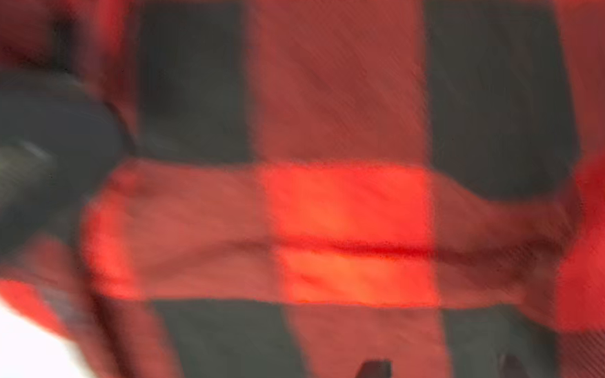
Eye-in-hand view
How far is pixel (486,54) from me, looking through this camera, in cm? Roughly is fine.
about 9 centimeters
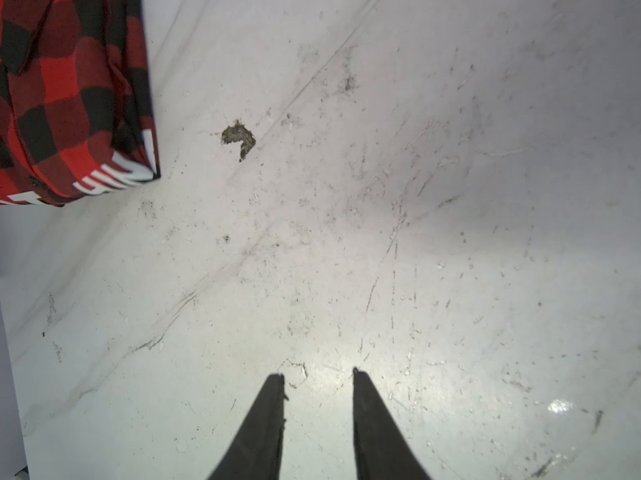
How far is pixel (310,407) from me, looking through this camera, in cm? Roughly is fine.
about 20 centimeters
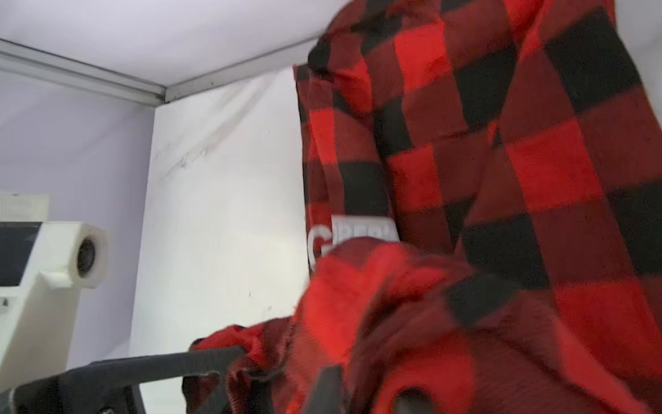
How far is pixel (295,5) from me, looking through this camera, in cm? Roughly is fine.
about 33 centimeters
